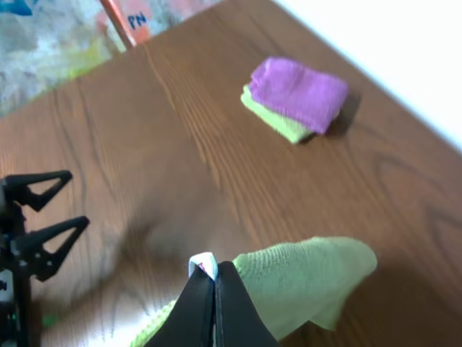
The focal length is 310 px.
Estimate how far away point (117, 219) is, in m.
0.572
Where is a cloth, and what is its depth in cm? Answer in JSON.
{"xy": [284, 124], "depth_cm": 54.8}
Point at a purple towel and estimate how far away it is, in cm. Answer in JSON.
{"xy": [303, 93], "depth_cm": 52.6}
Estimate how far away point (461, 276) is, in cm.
39.7
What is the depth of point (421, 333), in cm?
37.8
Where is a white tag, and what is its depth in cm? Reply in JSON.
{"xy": [209, 268], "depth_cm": 8.6}
